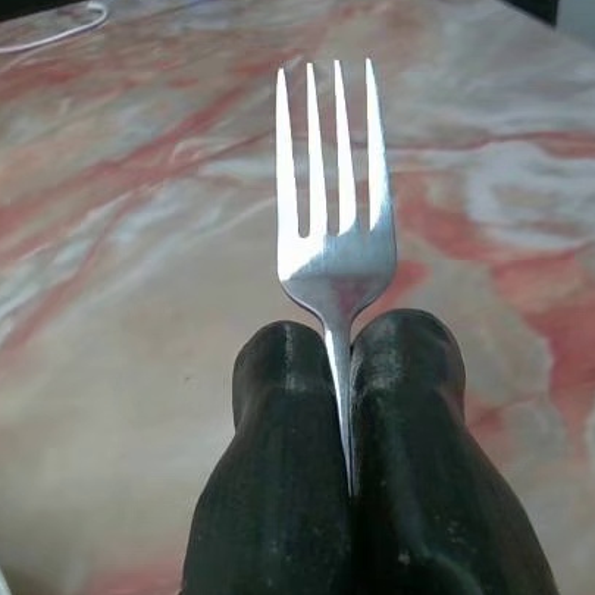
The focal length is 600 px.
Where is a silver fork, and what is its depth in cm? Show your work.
Location: (332, 275)
Edge pixels: (279, 278), (393, 276)
Span in pixels = √((393 - 279)² + (278 - 276)²) = 114 px
Actual span ≈ 2.2 cm
Distance = focal length × actual span / span in pixels = 600 × 2.2 / 114 = 11.6 cm
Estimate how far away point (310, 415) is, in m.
0.08
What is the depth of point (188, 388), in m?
0.21
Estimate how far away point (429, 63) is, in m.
0.39
